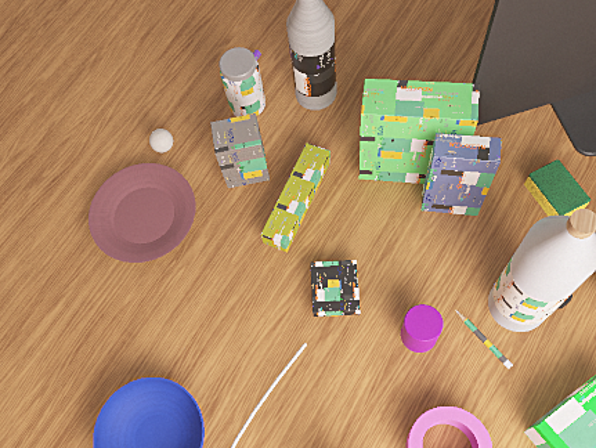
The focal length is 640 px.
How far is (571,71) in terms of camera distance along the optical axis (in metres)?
1.00

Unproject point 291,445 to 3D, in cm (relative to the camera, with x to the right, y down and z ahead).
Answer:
(-1.0, 33.1, 94.6)

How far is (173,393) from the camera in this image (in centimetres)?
97.0

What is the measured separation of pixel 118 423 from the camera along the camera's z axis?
963 millimetres

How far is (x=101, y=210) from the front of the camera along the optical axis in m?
1.12

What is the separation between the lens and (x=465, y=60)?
1.21m

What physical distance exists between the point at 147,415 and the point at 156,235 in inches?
11.99

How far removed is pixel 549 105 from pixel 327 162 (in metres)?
0.40

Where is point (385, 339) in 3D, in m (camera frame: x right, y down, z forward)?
(0.135, 0.180, 1.003)

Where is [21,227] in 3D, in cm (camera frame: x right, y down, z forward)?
(-49.8, 0.6, 113.3)

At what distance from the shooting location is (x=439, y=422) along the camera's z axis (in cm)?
92.0

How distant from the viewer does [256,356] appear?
1.01m

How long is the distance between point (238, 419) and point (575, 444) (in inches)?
18.53

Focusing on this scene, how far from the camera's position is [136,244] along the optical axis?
1.10 meters

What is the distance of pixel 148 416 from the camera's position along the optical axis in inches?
38.36
